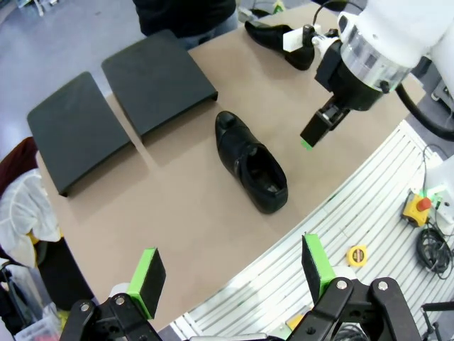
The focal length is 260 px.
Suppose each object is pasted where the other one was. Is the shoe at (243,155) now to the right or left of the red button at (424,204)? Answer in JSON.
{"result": "right"}
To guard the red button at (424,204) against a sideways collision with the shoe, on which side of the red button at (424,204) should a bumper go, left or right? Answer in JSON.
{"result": "left"}
